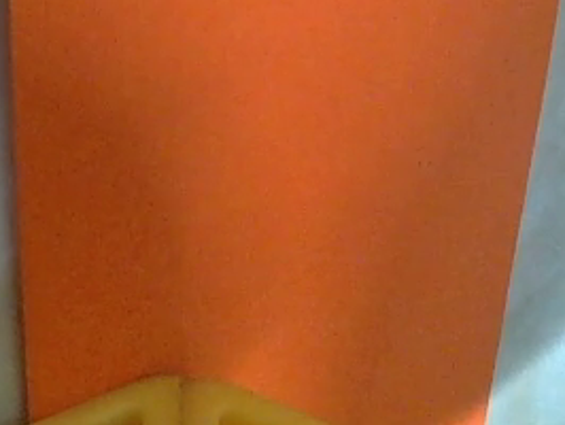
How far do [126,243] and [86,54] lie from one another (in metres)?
0.02

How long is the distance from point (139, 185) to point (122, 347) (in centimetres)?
1.7

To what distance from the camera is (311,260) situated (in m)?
0.11

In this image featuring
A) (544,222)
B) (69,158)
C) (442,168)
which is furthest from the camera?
(544,222)

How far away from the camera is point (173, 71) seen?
7.8 centimetres

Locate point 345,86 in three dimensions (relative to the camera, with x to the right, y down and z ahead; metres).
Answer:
(0.007, -0.015, 0.099)

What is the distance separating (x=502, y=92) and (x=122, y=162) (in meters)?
0.07

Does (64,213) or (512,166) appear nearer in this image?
(64,213)

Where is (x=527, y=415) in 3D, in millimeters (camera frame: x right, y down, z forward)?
(51, 42, 188)

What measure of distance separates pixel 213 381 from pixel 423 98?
0.05 m

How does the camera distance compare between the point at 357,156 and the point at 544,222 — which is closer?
the point at 357,156

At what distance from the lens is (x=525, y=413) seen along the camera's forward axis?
18.7 cm

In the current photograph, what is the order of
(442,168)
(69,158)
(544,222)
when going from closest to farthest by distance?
(69,158), (442,168), (544,222)

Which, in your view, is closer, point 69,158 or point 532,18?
point 69,158

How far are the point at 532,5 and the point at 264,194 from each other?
2.30 inches

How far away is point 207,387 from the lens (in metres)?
0.09

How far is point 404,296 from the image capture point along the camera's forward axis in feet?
0.42

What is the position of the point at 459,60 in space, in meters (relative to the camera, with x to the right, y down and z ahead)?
(0.024, -0.021, 0.117)

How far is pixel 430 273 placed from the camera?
0.429 ft

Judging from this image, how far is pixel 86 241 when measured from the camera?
0.08 metres

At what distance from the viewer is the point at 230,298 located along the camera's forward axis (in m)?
0.10

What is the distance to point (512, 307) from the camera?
0.16 meters
